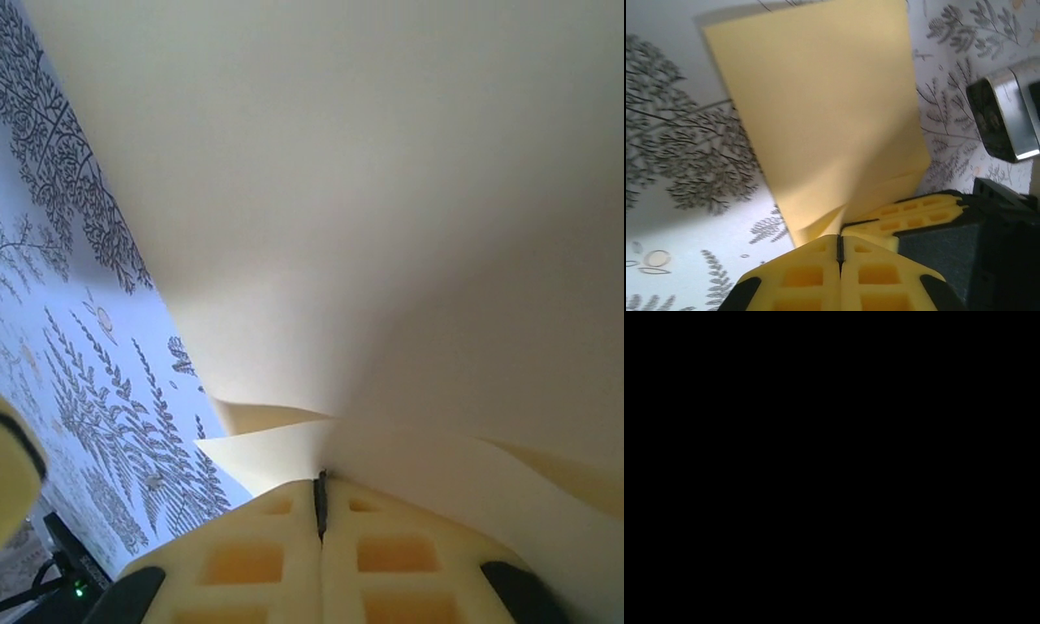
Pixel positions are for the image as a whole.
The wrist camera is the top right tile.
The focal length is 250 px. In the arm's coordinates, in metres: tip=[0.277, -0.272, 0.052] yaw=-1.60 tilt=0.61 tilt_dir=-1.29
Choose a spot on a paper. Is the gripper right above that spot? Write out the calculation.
Paper: pixel (820, 116)
Going straight down, the gripper lands at: (796, 209)
Gap right in the image ~ 0.015 m
Gap up in the image ~ 0.044 m
Image right, in the arm's axes = (cos(yaw), sin(yaw)) = (cos(-1.60), sin(-1.60)) = (-0.029, -1.000)
Image up, in the arm's axes = (-sin(yaw), cos(yaw)) = (1.000, -0.029)
Move = gap right * image right + gap up * image up = 0.015 * (-0.029, -1.000) + 0.044 * (1.000, -0.029) = (0.044, -0.016) m
New position = tip + move = (0.277, -0.272) + (0.044, -0.016) = (0.321, -0.288) m
Distance to move = sqrt(0.044**2 + (-0.016)**2) = 0.047 m
Lined up (within 0.02 m)? 0.047 >= 0.02, so no
